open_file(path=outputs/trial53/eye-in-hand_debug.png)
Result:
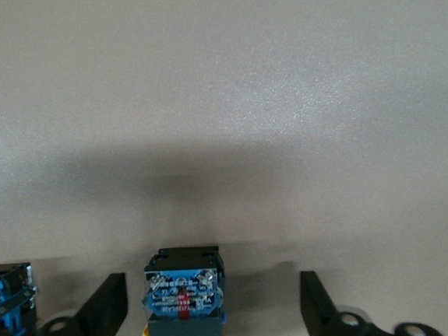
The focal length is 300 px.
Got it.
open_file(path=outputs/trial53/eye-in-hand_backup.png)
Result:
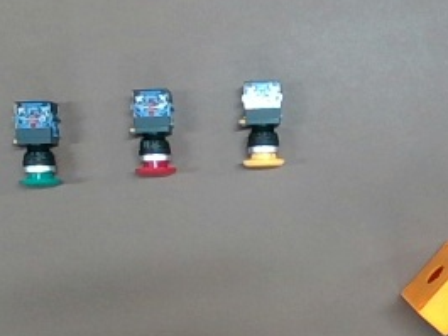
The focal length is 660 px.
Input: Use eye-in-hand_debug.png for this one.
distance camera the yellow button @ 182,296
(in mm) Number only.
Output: 138
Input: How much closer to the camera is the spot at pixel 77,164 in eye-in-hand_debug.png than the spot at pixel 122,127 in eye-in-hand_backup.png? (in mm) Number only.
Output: 478
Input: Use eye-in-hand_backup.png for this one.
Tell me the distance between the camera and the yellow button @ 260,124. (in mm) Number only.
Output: 606
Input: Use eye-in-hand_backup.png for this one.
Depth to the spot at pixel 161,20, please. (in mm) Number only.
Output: 631
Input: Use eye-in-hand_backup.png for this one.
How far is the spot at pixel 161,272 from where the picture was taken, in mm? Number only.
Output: 641
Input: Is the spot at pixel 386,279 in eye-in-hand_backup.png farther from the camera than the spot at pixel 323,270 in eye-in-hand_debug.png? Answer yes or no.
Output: Yes.
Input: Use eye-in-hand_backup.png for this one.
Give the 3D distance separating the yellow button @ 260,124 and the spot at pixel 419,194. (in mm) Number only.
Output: 169
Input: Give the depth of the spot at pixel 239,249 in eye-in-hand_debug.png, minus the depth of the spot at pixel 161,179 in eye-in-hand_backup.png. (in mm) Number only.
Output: -476
